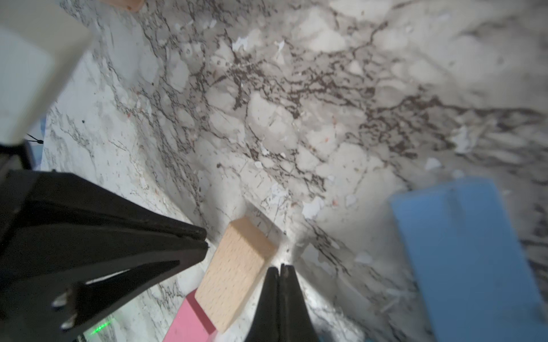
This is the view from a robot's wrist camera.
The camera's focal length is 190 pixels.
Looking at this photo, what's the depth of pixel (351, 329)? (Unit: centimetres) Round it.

Approximately 9 cm.

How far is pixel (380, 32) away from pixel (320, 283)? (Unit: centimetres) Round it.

Approximately 11 cm.

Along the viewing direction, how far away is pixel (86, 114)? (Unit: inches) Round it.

Approximately 9 in.

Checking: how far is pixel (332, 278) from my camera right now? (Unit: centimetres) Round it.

Approximately 10 cm.

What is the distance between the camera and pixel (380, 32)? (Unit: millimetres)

Approximately 83 mm.

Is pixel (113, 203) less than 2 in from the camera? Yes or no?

No.

